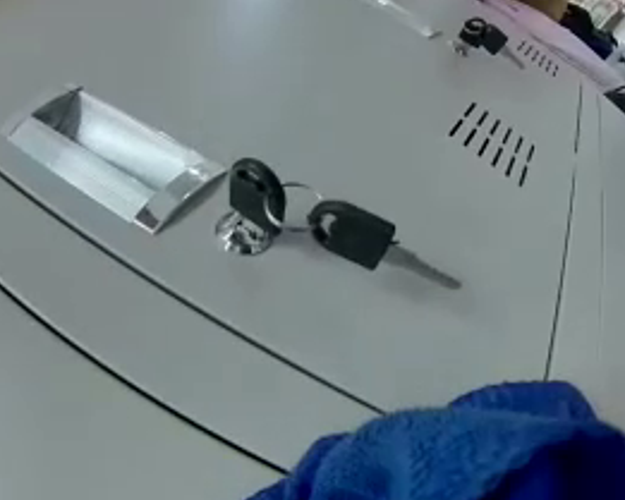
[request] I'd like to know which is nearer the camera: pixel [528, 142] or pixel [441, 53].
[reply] Of pixel [528, 142] and pixel [441, 53], nearest the camera position is pixel [528, 142].
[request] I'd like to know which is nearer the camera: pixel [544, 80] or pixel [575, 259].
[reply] Of pixel [544, 80] and pixel [575, 259], nearest the camera position is pixel [575, 259].
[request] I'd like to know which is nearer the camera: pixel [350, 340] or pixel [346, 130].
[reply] Of pixel [350, 340] and pixel [346, 130], nearest the camera position is pixel [350, 340].
